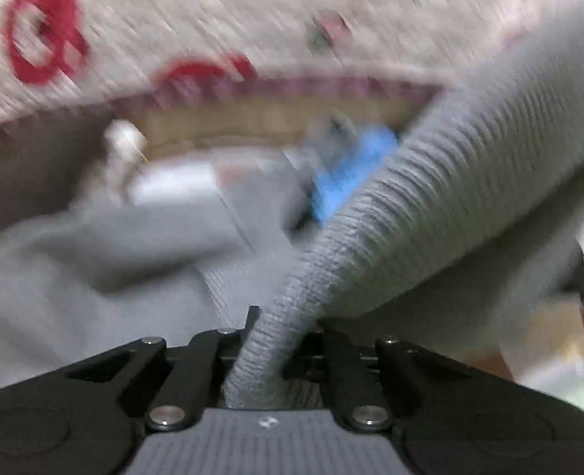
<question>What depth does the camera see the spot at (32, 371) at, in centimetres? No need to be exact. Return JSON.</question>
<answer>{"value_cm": 24}</answer>
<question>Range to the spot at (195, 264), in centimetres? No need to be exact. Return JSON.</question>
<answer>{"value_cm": 32}</answer>
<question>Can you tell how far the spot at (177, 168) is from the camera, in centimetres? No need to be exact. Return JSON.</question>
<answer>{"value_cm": 56}</answer>
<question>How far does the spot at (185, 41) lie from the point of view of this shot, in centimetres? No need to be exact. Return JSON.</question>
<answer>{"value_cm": 49}</answer>
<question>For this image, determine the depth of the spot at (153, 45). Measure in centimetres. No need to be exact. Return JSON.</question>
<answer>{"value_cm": 48}</answer>
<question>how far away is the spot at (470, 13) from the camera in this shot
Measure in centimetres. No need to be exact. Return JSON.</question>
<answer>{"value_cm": 51}</answer>
